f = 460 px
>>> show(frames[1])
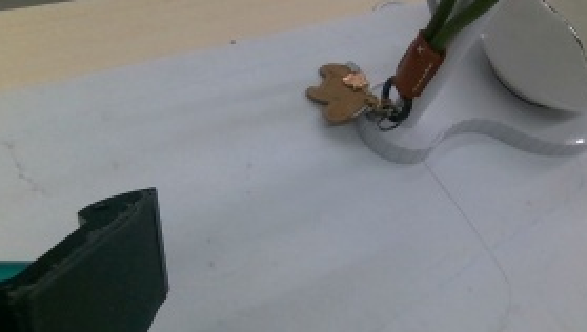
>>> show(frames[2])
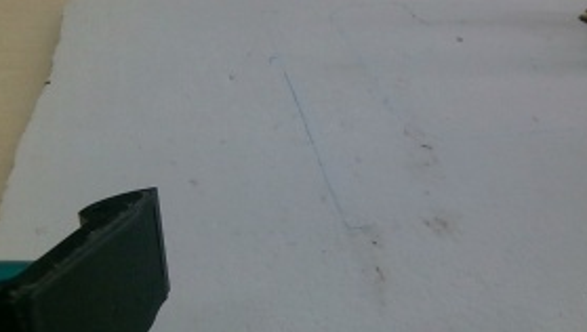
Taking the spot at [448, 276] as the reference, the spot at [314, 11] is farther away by 17.6 centimeters.
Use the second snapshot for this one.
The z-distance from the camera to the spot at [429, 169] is 23.1 centimeters.
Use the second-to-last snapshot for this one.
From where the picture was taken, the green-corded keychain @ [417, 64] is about 23.7 centimeters away.
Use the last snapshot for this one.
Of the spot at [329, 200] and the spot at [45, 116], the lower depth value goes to the spot at [329, 200].
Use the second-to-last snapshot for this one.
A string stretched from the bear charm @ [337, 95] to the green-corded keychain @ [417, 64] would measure 7.2 centimeters.
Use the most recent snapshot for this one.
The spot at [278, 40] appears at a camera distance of 31.9 centimeters.
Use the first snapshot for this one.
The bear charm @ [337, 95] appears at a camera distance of 29.9 centimeters.
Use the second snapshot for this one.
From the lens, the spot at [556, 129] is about 26.5 centimeters away.
